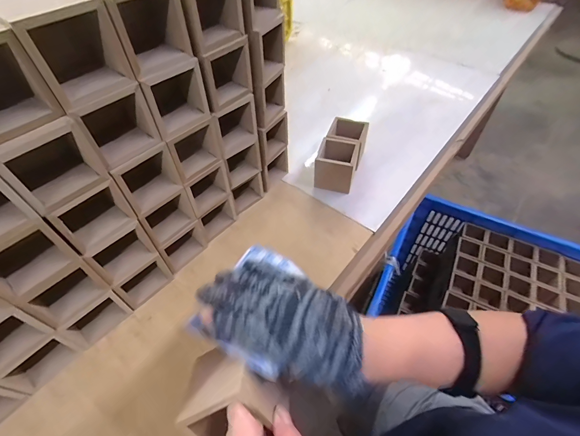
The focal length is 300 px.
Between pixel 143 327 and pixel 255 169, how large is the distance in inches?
10.10

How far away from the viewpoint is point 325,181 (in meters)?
0.494

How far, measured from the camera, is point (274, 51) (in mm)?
395

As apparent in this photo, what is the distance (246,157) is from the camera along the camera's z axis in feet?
1.480

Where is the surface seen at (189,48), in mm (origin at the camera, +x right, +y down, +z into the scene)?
(-94, -159, 284)

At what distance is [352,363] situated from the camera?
0.770ft

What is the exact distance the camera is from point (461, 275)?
2.535ft

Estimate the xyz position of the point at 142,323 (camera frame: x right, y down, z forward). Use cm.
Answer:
(-18.1, 13.0, 37.2)

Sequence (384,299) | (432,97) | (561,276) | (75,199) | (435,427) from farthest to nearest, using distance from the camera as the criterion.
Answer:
(384,299), (561,276), (432,97), (435,427), (75,199)

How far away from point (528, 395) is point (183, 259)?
0.396 metres

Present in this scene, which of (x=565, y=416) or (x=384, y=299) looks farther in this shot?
(x=384, y=299)

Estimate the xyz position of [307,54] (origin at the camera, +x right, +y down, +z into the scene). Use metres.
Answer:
(0.048, -0.449, 0.833)

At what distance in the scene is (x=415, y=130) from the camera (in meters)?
0.645

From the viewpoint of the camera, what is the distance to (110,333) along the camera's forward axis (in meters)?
0.367

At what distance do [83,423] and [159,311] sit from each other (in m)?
0.126

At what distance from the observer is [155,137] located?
0.986 ft

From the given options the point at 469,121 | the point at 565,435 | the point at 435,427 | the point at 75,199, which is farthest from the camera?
the point at 469,121

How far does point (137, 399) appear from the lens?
319 mm

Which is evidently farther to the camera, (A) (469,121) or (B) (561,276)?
(B) (561,276)

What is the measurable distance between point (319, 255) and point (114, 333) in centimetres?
28.0

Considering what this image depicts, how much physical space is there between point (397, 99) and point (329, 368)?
0.639m

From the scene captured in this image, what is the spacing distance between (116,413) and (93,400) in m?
0.033

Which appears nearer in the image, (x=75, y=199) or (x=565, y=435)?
(x=565, y=435)
